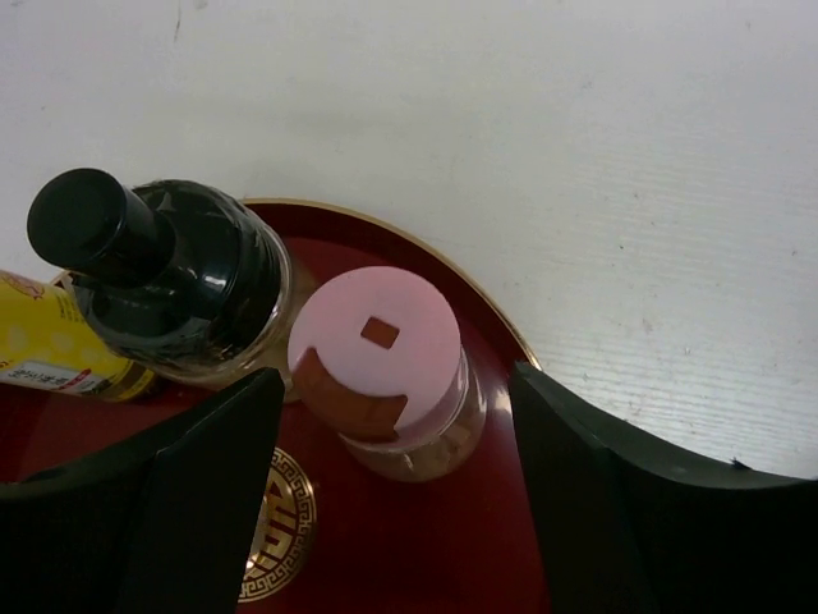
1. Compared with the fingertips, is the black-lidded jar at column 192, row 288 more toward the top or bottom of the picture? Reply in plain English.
The black-lidded jar at column 192, row 288 is nearer the top of the picture than the fingertips.
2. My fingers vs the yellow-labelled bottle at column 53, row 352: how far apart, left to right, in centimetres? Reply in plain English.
Taken left-right from the claw, the yellow-labelled bottle at column 53, row 352 is located 12.6 centimetres left.
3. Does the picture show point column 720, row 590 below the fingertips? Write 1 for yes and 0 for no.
1.
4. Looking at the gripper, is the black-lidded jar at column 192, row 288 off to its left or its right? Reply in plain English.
To bring the tool in line with the black-lidded jar at column 192, row 288, nudge it left.
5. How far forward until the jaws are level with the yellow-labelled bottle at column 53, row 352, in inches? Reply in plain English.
The yellow-labelled bottle at column 53, row 352 lies ahead of the gripper tips, along the gripper axis, by 1.0 inches.
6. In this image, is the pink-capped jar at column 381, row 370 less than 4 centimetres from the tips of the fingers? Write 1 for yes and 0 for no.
1
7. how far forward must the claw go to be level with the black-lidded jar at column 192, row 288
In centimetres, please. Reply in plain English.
The fingertips would draw even with the black-lidded jar at column 192, row 288 after a forward move of 1.3 centimetres.
